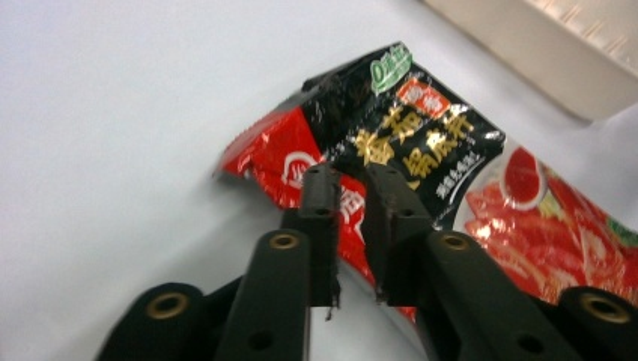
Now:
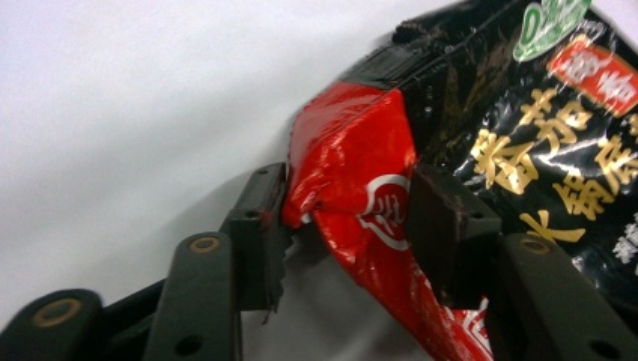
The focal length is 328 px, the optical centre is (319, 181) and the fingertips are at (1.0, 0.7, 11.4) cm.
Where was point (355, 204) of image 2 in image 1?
[277, 168]
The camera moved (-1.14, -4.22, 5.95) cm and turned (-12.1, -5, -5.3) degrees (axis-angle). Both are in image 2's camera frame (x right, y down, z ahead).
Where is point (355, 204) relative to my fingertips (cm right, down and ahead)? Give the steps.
Match in image 1: (277, 168)
Lens distortion: small
With the camera's turn undone = (277, 168) rotated by (12.1, 5, 5.3) degrees = (310, 95)
Parallax in y = 95 - 204 = -109 px
Pixels from centre = 95 - 181 = -86 px
Depth = (focal length * move down - pixels from centre * move ahead) / parallax = (328 * (-4.22) - (-86) * 5.95) / (-109) = (-1384.16 - (-511.7)) / (-109) = -872.46 / (-109) = 8.0 cm
Right of the camera = (x - centre x) * depth / focal length = (355 - 319) * 8.0 / 328 = 0.9 cm
Down from the camera = (y - centre y) * depth / focal length = (204 - 181) * 8.0 / 328 = 0.6 cm
From the fingertips = (right, down, depth) - fingertips = (0.9, 0.6, 8.0) - (1.0, 0.7, 11.4) = (-0.1, -0.1, -3.4) cm
If I closed now, would that point be between the fingertips? maybe
